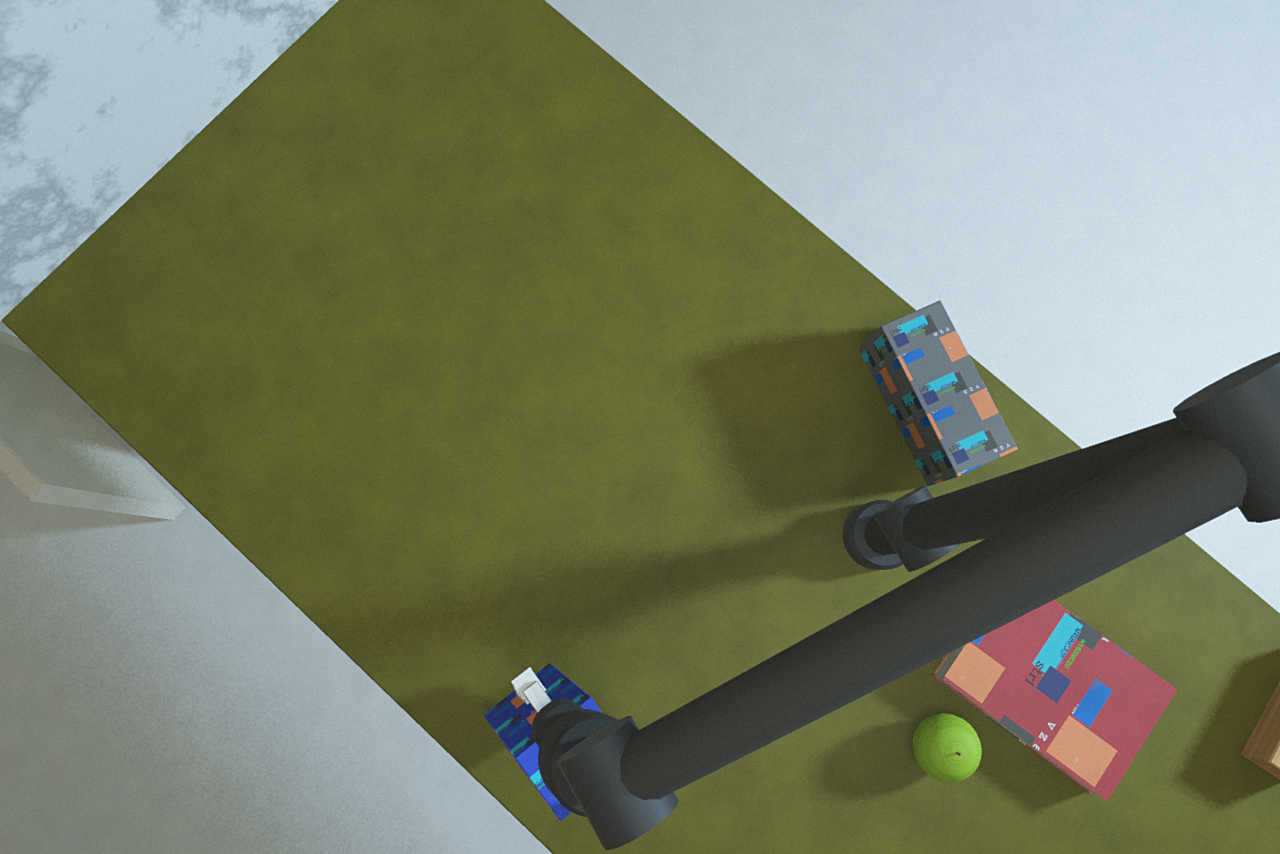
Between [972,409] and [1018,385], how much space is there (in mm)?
1084

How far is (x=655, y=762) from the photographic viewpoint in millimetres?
519

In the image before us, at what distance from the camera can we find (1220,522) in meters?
1.81

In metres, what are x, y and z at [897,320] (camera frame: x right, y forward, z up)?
(0.248, 0.881, 0.102)

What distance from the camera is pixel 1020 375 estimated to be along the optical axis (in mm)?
1854

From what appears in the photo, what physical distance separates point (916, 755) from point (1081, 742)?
0.520ft

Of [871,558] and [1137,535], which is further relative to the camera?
[871,558]

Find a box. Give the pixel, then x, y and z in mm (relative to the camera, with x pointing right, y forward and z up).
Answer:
(936, 394), at (281, 869, 31)

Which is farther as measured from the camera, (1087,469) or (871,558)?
(871,558)

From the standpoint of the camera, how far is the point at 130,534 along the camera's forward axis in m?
1.79

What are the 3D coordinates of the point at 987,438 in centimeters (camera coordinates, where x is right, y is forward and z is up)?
(32.7, 86.2, -1.1)

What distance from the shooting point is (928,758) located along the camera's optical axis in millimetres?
854

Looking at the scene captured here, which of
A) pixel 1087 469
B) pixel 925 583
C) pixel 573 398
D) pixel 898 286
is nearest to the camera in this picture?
pixel 925 583

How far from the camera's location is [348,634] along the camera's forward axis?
916 millimetres

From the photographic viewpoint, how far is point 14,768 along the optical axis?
5.628 ft

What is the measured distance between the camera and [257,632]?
69.27 inches

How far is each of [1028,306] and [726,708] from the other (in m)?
1.62

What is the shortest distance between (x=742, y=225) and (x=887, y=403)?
0.805 feet
